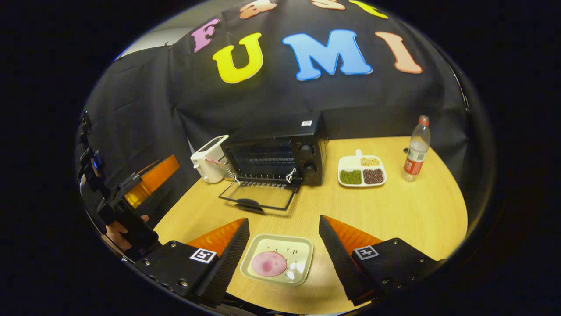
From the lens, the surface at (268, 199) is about 0.410 m away.
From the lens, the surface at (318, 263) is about 0.207 m away.
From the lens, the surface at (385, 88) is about 0.372 m away.
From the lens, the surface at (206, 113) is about 0.724 m away.
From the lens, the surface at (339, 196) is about 0.358 m away.
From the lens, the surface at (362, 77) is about 0.383 m away.
